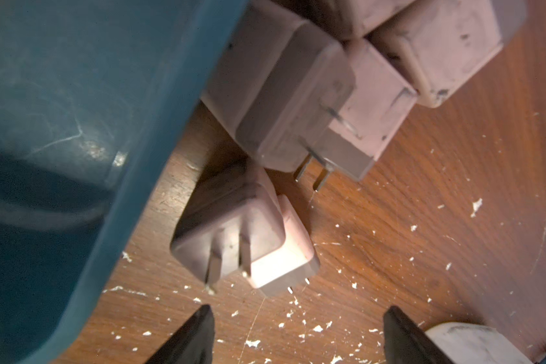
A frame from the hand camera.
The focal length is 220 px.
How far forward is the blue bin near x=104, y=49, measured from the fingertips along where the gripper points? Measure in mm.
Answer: 33 millimeters.
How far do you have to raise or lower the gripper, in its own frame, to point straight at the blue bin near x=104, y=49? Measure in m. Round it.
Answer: 0.09 meters up.
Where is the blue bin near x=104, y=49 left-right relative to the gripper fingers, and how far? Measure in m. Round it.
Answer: 0.07 meters left.
